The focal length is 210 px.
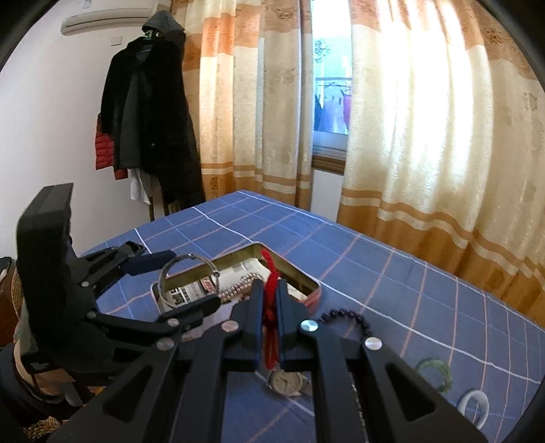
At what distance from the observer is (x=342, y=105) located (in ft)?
3.840

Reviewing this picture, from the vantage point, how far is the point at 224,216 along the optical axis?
544 millimetres

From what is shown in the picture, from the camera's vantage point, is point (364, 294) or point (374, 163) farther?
point (374, 163)

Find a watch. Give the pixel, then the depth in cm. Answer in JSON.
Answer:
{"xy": [286, 382], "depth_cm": 18.5}

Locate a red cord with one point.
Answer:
(271, 296)

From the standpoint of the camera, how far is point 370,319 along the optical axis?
0.864 feet

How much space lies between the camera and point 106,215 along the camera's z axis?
108.7cm

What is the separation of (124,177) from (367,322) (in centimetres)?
132.6

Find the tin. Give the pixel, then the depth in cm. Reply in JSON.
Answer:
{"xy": [312, 296], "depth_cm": 25.4}

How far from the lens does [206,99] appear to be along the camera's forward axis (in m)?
0.975

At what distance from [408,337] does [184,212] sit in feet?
1.963

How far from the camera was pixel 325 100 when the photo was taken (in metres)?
1.220

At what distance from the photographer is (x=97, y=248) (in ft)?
1.319

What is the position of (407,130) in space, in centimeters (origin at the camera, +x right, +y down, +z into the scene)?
(45.8, -33.0, 49.8)

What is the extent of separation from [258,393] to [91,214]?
1.430m

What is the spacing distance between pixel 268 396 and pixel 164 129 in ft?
3.570

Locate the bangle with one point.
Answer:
(164, 278)

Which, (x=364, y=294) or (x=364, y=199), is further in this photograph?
(x=364, y=199)

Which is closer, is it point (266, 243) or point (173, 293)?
point (173, 293)

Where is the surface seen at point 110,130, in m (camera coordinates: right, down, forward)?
(-0.866, -0.575, 0.820)

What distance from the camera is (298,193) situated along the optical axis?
3.059ft
